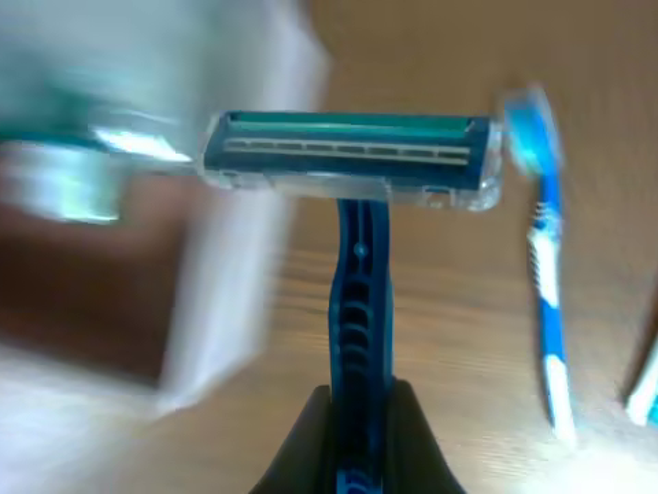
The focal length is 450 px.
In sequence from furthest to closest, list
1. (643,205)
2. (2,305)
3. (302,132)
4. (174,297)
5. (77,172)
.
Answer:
(2,305)
(174,297)
(77,172)
(643,205)
(302,132)

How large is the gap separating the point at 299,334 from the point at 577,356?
15.9 centimetres

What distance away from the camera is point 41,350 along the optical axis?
30.1cm

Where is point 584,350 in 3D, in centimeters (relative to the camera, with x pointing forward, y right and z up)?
(24.0, 14.2, -5.8)

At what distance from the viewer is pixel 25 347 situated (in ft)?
0.99

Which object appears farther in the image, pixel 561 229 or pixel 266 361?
pixel 266 361

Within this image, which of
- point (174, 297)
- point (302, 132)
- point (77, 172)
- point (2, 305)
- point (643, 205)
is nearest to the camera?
point (302, 132)

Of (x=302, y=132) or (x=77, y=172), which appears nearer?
(x=302, y=132)

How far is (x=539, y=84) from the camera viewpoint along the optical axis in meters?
0.23

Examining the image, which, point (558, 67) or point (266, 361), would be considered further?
point (266, 361)

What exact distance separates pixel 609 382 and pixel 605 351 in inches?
0.68

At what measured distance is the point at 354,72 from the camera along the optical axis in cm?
25.3

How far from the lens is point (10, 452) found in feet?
1.02

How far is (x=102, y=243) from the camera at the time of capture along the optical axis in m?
0.29

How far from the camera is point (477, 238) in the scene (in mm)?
246

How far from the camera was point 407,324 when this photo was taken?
25.7 cm

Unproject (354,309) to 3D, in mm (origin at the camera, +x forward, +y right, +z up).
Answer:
(82, 5, -11)

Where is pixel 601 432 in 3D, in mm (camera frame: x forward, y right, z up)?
(241, 153, -104)

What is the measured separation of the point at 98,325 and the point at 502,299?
9.90 inches

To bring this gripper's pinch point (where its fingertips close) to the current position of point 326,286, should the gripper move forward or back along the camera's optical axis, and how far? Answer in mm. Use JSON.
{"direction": "forward", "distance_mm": 169}

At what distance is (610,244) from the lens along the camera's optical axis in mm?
234

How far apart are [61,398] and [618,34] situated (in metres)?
0.40

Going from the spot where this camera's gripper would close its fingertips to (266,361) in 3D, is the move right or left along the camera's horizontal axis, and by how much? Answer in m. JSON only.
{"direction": "left", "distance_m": 0.042}

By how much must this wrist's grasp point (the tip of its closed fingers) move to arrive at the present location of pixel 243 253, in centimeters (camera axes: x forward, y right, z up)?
(14.4, -4.9, 3.1)

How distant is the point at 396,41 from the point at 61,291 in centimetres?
26.1

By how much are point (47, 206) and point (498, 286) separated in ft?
0.86

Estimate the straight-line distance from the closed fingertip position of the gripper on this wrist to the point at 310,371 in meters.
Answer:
0.18
